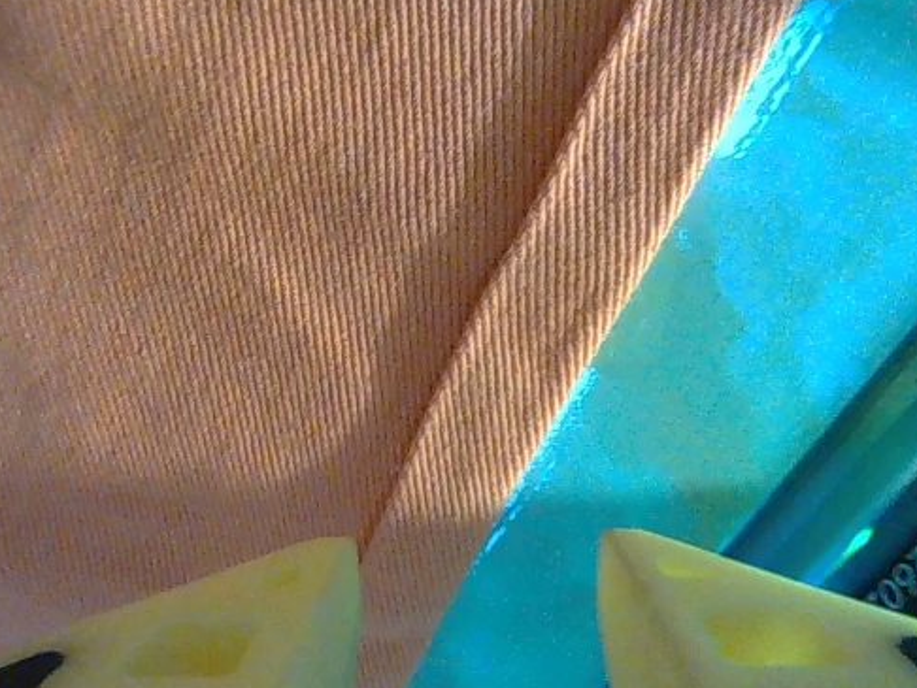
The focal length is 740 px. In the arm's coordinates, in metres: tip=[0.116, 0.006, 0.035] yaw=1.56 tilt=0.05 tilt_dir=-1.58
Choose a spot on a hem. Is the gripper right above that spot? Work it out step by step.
Hem: pixel (557, 319)
Going straight down, the gripper lands at: (487, 446)
Offset right in the image ≈ 0.011 m
Offset up in the image ≈ 0.022 m
Image right, in the arm's axes = (cos(yaw), sin(yaw)) = (cos(1.56), sin(1.56)) = (0.011, 1.000)
Image up, in the arm's axes = (-sin(yaw), cos(yaw)) = (-1.000, 0.011)
Move = offset right × image right + offset up × image up = 0.011 × (0.011, 1.000) + 0.022 × (-1.000, 0.011) = (-0.022, 0.011) m
New position = tip + move = (0.116, 0.006) + (-0.022, 0.011) = (0.094, 0.017) m
Distance to move = √((-0.022)² + 0.011²) = 0.025 m
Lined up (within 0.02 m)? 0.025 ≥ 0.02, so no
